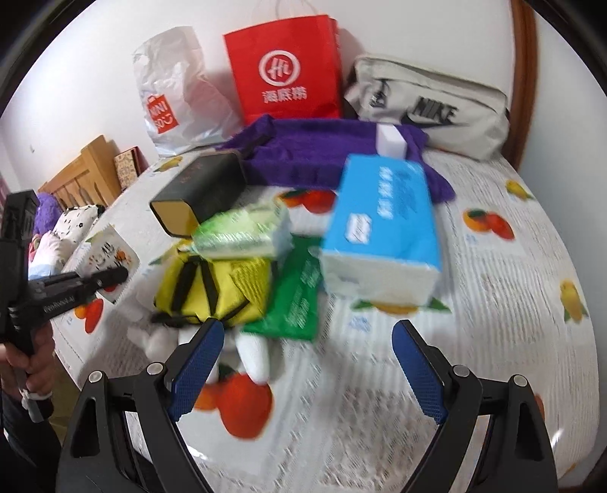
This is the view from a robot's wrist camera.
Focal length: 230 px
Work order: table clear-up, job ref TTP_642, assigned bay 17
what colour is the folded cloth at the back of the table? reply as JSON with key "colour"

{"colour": "purple"}

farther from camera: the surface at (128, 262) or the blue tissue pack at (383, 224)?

The surface at (128, 262)

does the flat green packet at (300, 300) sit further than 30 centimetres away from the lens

No

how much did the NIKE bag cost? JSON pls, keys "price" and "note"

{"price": null, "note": "can't tell the price from the photo"}

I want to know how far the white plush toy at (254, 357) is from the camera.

Roughly 15.4 centimetres

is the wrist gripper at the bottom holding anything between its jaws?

No, the jaws are empty.

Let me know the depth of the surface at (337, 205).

Roughly 19.2 centimetres

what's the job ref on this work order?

The job ref is TTP_642.

